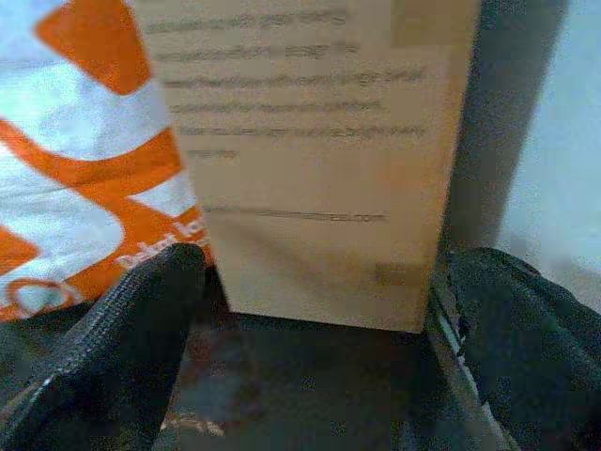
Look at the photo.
Give the depth of pixel (x=38, y=160) relative to the camera. Tell me briefly.
Pixel (x=38, y=160) has a depth from the camera of 0.263 m.
Now determine: pixel (x=208, y=180) or pixel (x=406, y=70), which is farther from the camera? Tell me briefly.
Of pixel (x=208, y=180) and pixel (x=406, y=70), the one sitting further away is pixel (x=208, y=180).
In terms of distance to the camera, which is greater: pixel (x=108, y=124) or pixel (x=407, y=147)? Tell me briefly.
Checking pixel (x=108, y=124) against pixel (x=407, y=147), the farther from the camera turns out to be pixel (x=108, y=124).
